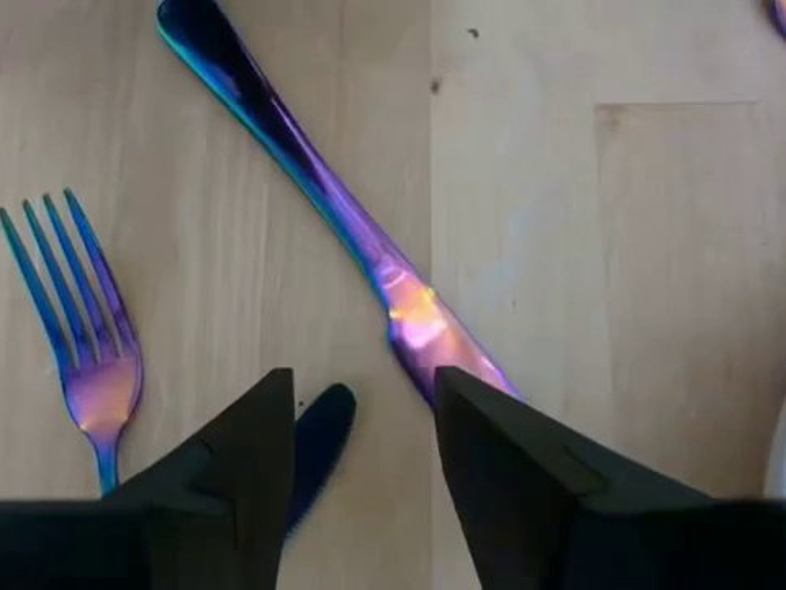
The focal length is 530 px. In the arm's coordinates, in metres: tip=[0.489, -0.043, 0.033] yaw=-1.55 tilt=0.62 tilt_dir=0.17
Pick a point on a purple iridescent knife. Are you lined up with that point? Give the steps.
Purple iridescent knife: pixel (433, 343)
Going straight down, the gripper lands at: (368, 399)
Error right in the picture ≈ 0.018 m
Error up in the picture ≈ 0.015 m
Picture right, in the arm's axes = (cos(yaw), sin(yaw)) = (cos(-1.55), sin(-1.55)) = (0.021, -1.000)
Picture up, in the arm's axes = (-sin(yaw), cos(yaw)) = (1.000, 0.021)
Move = error right · picture right + error up · picture up = 0.018 · (0.021, -1.000) + 0.015 · (1.000, 0.021) = (0.015, -0.018) m
New position = tip + move = (0.489, -0.043) + (0.015, -0.018) = (0.504, -0.061) m
Length of the move = √(0.015² + (-0.018)²) = 0.023 m
Lined up (within 0.02 m)? 0.023 ≥ 0.02, so no
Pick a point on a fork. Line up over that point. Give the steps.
Fork: pixel (99, 361)
Going straight down, the gripper lands at: (368, 399)
Error right in the picture ≈ -0.075 m
Error up in the picture ≈ 0.011 m
Picture right, in the arm's axes = (cos(yaw), sin(yaw)) = (cos(-1.55), sin(-1.55)) = (0.021, -1.000)
Picture up, in the arm's axes = (-sin(yaw), cos(yaw)) = (1.000, 0.021)
Move = error right · picture right + error up · picture up = -0.075 · (0.021, -1.000) + 0.011 · (1.000, 0.021) = (0.009, 0.075) m
New position = tip + move = (0.489, -0.043) + (0.009, 0.075) = (0.498, 0.032) m
Length of the move = √(0.009² + 0.075²) = 0.076 m
Lined up before moving (within 0.02 m)? 0.076 ≥ 0.02, so no
